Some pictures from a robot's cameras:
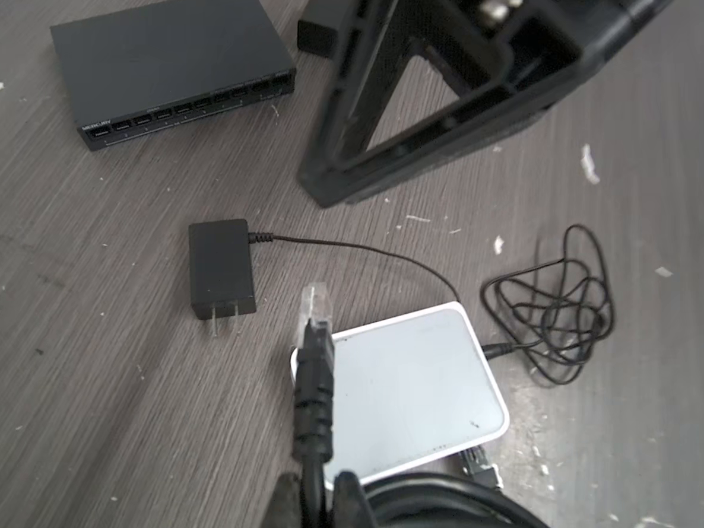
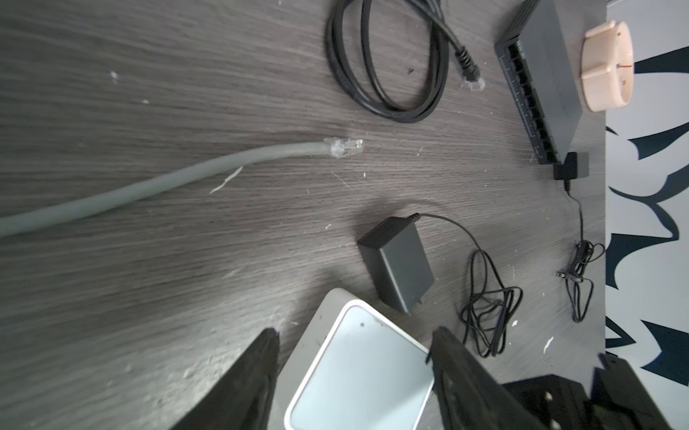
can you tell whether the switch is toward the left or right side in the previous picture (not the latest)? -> left
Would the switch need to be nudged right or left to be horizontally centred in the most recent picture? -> left
